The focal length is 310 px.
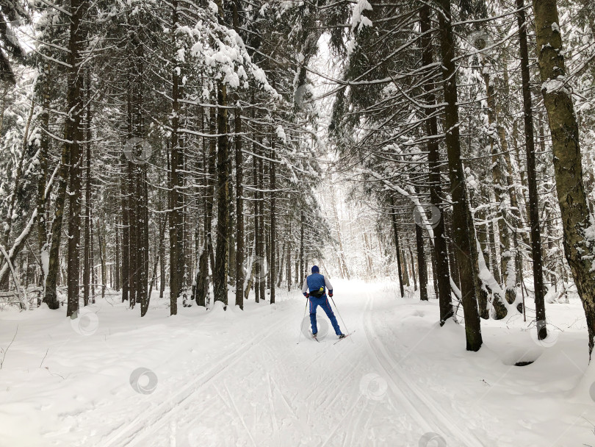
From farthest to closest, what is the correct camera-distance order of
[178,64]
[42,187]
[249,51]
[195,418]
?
1. [249,51]
2. [42,187]
3. [178,64]
4. [195,418]

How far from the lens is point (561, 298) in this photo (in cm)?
1870

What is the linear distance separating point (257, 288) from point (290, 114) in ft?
38.3

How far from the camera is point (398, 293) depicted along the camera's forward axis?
24.1 m

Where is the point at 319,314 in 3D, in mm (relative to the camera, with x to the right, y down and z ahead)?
(1070, 4332, 14625)

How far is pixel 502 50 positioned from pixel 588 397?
7.16 metres

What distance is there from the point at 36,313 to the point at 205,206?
7959 mm

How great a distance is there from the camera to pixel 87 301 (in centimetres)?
1730

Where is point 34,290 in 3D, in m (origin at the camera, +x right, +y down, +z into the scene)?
(-10.03, 2.54, 11.70)

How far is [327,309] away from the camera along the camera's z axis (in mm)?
9289

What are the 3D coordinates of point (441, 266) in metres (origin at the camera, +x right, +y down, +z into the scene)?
(3.94, 1.18, 8.40)

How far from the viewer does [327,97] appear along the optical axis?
8133mm

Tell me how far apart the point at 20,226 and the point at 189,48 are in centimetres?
1854

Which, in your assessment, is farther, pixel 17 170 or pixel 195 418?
pixel 17 170

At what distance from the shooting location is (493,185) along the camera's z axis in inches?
406

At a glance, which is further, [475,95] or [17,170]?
[17,170]

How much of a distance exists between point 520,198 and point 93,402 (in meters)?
19.4

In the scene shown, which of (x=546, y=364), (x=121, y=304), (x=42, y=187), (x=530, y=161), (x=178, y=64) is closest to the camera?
(x=546, y=364)

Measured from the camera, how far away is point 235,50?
381 inches

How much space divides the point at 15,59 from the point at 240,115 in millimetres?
7867

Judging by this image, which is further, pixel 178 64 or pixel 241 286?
pixel 241 286

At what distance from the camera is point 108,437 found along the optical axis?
12.0 feet

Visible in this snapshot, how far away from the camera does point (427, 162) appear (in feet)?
24.6
